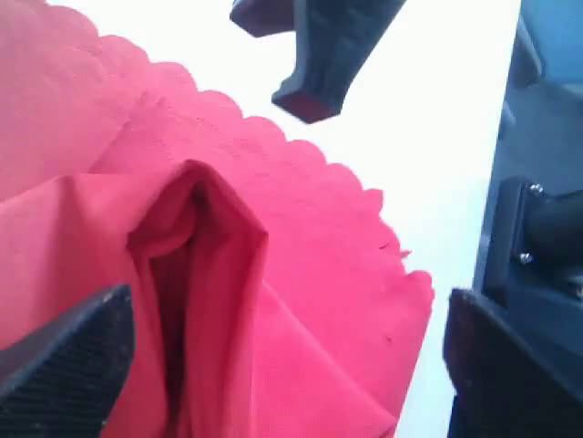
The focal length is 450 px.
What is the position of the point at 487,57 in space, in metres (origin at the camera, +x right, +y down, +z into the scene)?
(0.209, -0.149, 0.479)

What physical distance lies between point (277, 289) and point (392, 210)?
0.126 metres

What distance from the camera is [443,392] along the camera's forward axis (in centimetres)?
35.5

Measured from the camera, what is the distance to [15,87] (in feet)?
0.853

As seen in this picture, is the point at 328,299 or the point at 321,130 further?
the point at 321,130

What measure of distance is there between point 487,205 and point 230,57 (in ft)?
0.886

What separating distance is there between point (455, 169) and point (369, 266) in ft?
0.465

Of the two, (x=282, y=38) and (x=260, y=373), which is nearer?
(x=260, y=373)

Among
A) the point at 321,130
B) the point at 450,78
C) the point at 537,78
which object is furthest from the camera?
the point at 537,78

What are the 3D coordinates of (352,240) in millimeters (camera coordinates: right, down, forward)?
(49, 32, 346)

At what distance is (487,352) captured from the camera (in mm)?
93

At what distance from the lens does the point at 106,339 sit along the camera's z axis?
9.6 centimetres

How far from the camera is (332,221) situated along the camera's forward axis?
34.2 centimetres

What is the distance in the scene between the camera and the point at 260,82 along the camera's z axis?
34.4cm

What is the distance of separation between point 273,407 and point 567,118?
87.10 inches

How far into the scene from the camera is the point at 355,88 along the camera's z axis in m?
0.388

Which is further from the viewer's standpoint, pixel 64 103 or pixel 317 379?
pixel 317 379

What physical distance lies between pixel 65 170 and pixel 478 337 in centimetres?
24.9

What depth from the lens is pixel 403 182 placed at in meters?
0.386

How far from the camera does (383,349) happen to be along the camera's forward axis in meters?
0.327

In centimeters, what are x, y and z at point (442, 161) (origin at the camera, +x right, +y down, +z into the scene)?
(14.0, -3.5, 41.2)

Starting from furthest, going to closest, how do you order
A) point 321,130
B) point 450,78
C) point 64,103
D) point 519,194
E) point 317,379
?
point 450,78
point 519,194
point 321,130
point 317,379
point 64,103

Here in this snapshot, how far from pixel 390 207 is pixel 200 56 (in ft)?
0.626
